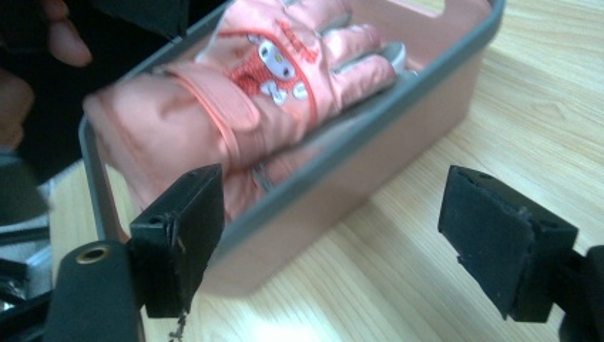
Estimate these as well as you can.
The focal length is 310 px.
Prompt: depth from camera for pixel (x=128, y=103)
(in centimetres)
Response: about 13.6 cm

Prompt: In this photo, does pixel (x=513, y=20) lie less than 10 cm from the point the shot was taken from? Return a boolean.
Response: false

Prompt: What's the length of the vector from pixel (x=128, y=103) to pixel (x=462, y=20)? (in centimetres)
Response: about 20.9 cm

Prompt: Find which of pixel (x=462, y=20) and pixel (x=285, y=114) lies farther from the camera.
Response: pixel (x=462, y=20)

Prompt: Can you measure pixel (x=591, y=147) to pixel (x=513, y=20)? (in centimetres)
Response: about 13.6 cm

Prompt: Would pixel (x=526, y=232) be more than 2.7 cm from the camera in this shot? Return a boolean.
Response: true

